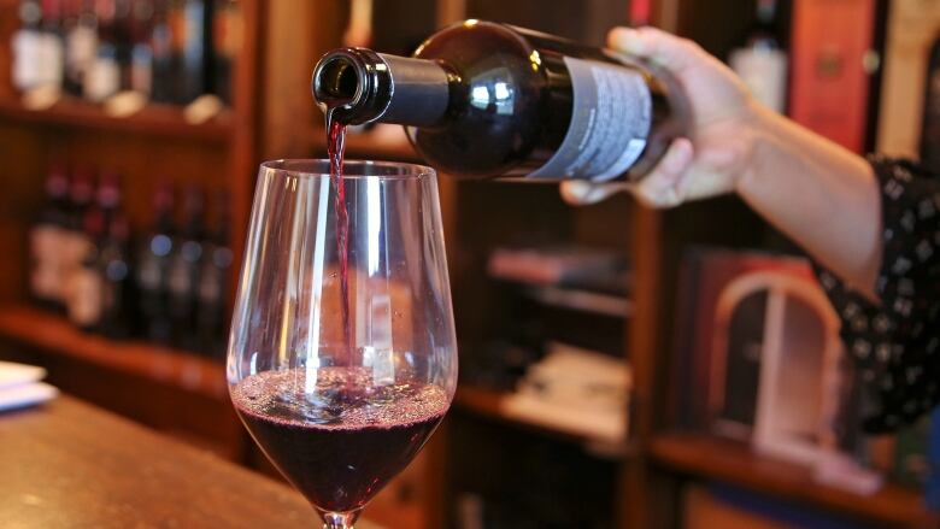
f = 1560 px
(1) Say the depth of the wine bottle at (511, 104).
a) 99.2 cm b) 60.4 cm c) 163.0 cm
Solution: a
